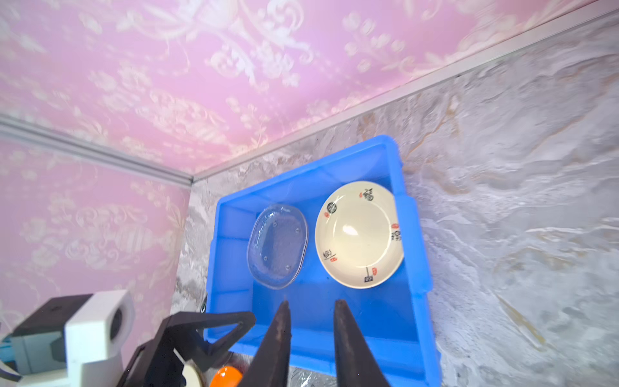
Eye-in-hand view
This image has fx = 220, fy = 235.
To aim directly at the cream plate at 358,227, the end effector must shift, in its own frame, down.
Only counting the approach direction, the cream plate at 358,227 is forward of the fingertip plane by 9 in.
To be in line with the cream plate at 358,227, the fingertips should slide 3 in right.
